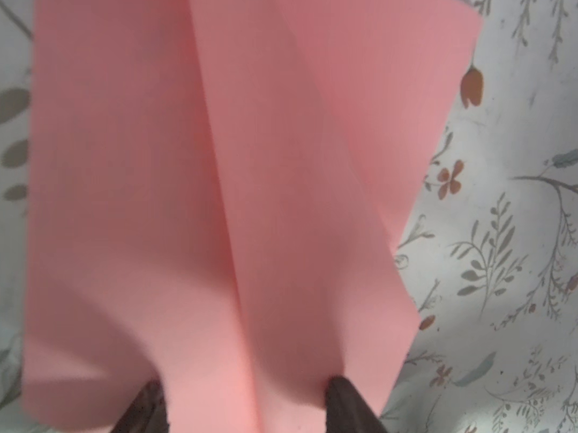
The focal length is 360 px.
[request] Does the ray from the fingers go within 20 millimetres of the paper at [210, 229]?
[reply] no
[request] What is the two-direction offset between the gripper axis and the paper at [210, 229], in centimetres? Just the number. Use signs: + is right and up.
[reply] (-0.8, 4.4)
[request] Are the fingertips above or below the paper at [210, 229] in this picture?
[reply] below
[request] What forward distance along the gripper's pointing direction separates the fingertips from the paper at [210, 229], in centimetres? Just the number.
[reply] 0.8
